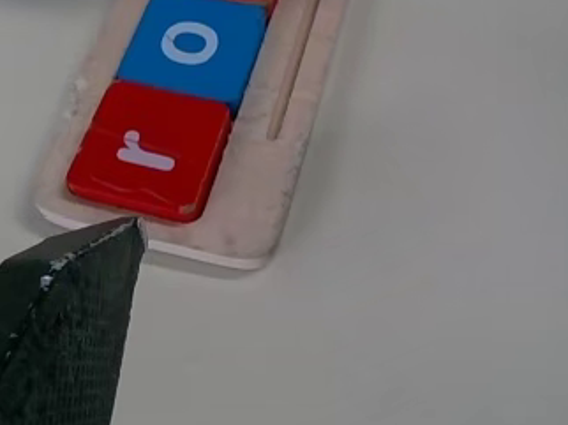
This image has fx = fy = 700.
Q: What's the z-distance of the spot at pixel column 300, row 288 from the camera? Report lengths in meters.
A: 0.158 meters
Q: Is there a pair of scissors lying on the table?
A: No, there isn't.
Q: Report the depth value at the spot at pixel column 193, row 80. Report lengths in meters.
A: 0.170 meters
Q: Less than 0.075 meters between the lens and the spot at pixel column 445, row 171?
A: No
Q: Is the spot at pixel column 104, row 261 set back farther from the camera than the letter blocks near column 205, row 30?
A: No
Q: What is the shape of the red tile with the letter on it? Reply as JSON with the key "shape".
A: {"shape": "square with rounded corners"}
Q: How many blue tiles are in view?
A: Just one.
